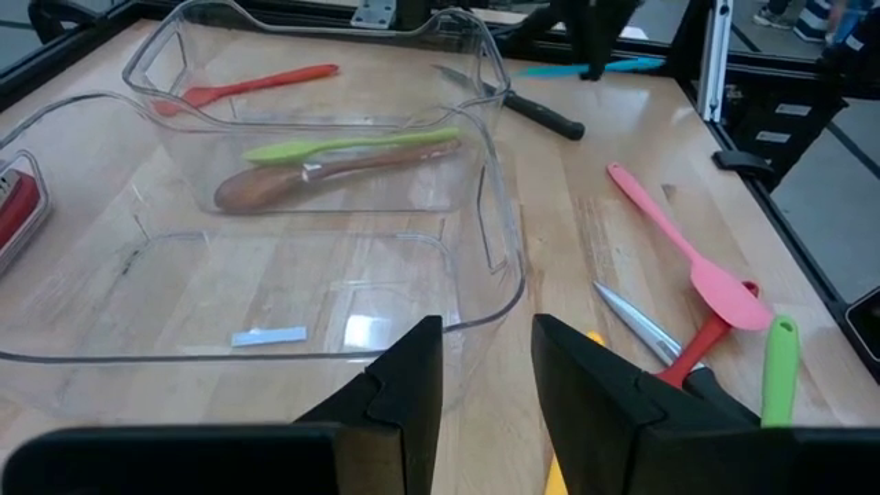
The green spatula near 778,371: how far in front of the fingers, along the direction the hand points?
1) 5.8 cm
2) 24.7 cm
3) 11.9 cm

3

Gripper tips nearest to the red spoon near 695,351 or the pink spatula near 688,248?
1) the red spoon
2) the pink spatula

1

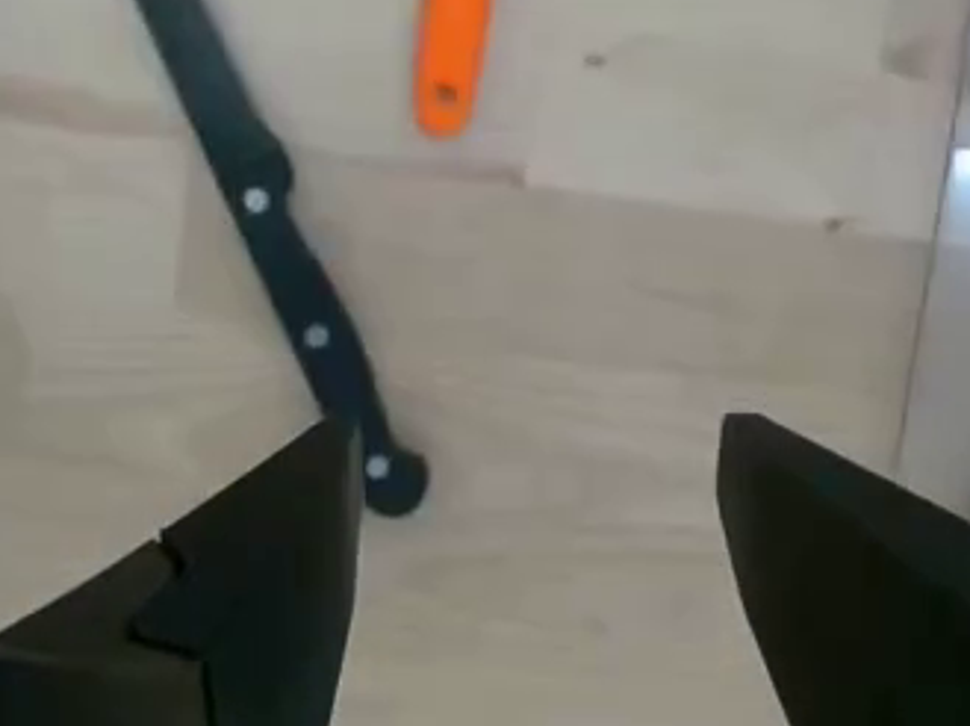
The knife handle near 266,246: how far in front of the fingers, along the direction the hand points?
1) 8.1 cm
2) 15.0 cm

2

